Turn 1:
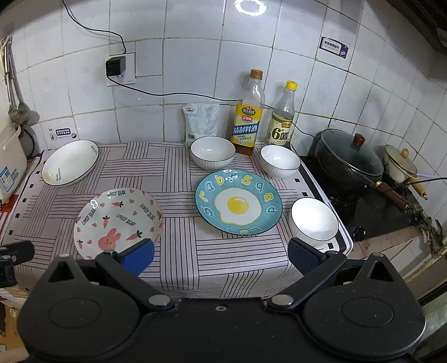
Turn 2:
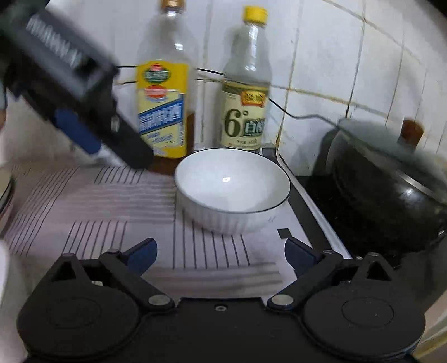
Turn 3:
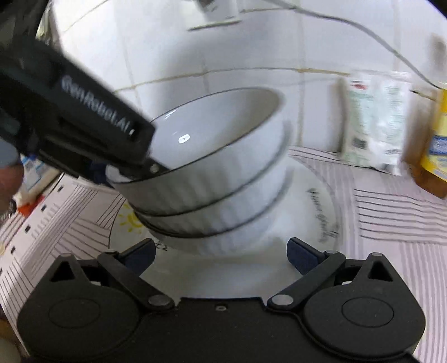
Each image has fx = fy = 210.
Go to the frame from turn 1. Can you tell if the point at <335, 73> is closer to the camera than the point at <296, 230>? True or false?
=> false
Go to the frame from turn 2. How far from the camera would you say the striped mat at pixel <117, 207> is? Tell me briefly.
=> I'd estimate 23.7 cm.
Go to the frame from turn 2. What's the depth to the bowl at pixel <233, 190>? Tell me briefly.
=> Depth: 25.1 cm.
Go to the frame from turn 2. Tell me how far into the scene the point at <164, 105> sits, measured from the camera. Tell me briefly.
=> Estimated at 23.9 cm.
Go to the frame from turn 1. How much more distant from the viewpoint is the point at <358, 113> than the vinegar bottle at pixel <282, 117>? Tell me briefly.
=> My estimate is 10.2 cm.
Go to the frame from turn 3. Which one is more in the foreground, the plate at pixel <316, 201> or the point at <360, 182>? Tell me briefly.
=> The plate at pixel <316, 201>, it seems.
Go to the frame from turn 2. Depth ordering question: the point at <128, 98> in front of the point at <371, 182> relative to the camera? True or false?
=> false
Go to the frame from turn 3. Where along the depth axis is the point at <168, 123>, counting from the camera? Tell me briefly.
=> That's 16.9 cm.
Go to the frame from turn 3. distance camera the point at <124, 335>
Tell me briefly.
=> Roughly 3.9 cm from the viewpoint.
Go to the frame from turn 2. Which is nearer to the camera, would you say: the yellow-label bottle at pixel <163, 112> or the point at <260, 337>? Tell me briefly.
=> Closer: the point at <260, 337>
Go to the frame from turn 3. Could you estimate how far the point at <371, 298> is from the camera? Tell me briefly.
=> The point at <371, 298> sits about 4.7 cm away.
